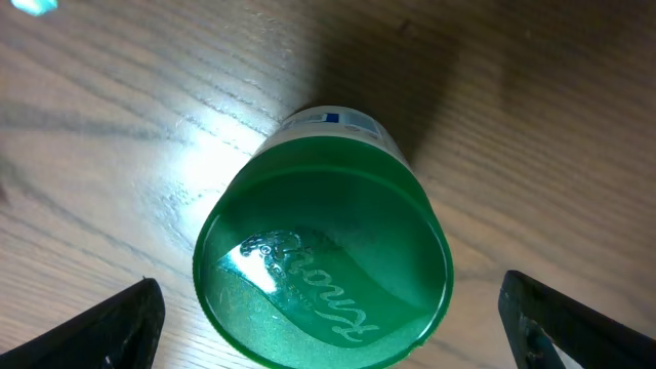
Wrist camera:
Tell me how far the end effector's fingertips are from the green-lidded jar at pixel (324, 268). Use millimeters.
20 millimeters

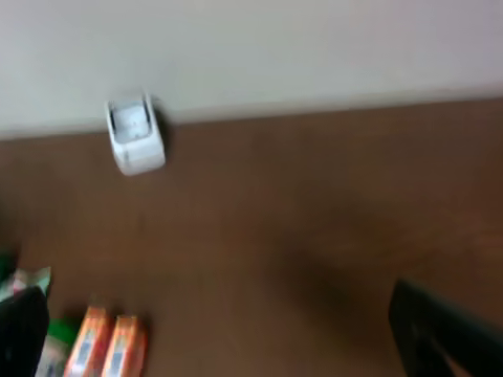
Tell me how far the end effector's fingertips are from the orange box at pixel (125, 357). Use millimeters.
360 millimeters

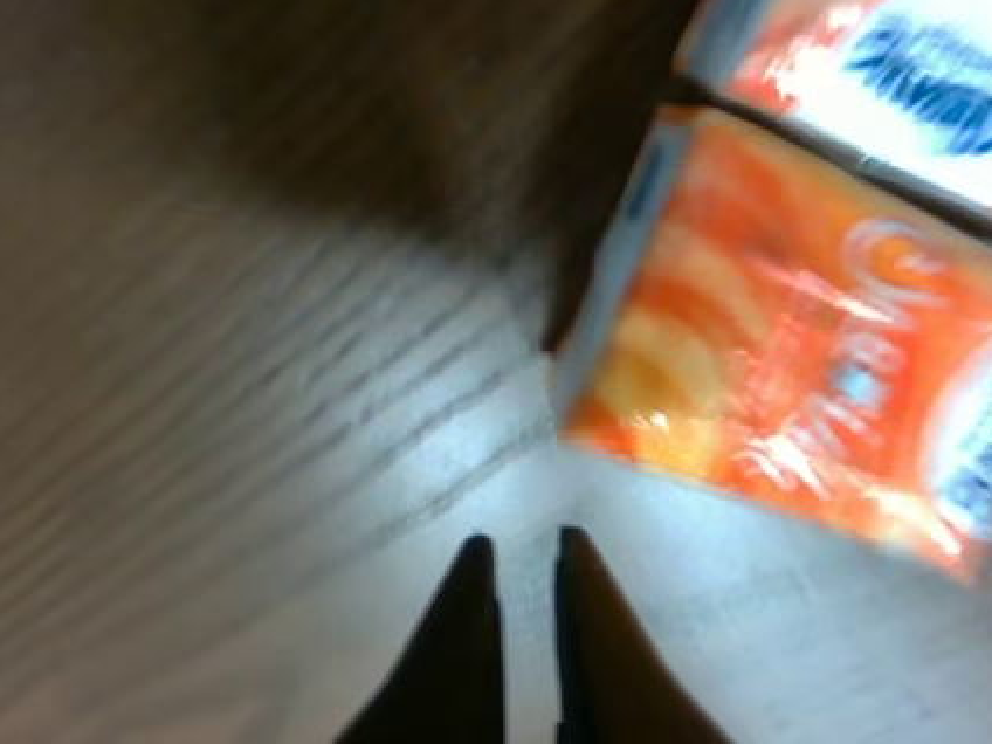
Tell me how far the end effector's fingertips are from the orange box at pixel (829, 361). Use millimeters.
57 millimeters

